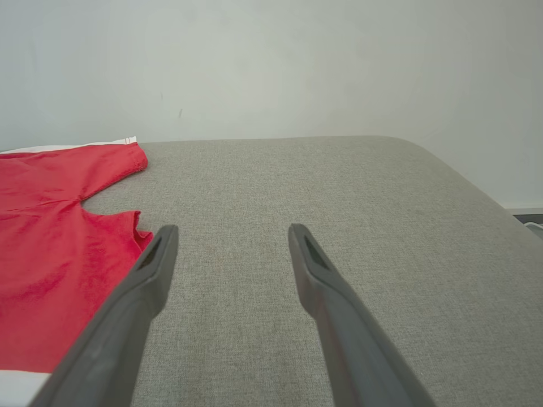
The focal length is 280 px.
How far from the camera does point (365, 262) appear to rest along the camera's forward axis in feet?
0.79

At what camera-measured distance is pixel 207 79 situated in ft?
1.74

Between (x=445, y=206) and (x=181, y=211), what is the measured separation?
0.933 feet

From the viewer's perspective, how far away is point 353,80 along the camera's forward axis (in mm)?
570

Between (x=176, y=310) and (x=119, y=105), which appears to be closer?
(x=176, y=310)

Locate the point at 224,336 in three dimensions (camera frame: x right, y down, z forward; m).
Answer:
(-0.031, 0.088, 0.181)

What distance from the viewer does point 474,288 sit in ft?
0.76

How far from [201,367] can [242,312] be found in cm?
4.3

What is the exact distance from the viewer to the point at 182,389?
0.16 metres

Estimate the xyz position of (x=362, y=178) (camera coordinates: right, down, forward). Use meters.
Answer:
(0.109, -0.030, 0.350)

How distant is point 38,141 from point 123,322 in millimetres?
692

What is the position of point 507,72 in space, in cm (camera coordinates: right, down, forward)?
(48.2, -27.0, 59.8)

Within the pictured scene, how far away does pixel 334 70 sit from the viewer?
0.55 metres

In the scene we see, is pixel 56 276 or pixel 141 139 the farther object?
pixel 141 139

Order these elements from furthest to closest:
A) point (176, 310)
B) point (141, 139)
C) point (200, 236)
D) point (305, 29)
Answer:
point (141, 139), point (305, 29), point (200, 236), point (176, 310)

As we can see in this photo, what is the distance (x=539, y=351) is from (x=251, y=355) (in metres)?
0.19

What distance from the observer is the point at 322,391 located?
0.540 feet

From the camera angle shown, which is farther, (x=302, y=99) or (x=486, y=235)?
(x=302, y=99)

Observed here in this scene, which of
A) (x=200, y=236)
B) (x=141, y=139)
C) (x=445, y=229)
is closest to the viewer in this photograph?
(x=200, y=236)

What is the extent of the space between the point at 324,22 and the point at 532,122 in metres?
0.55

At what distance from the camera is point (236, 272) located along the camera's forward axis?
218 millimetres

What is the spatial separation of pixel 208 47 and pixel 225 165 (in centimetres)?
28.7

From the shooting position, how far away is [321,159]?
389 mm
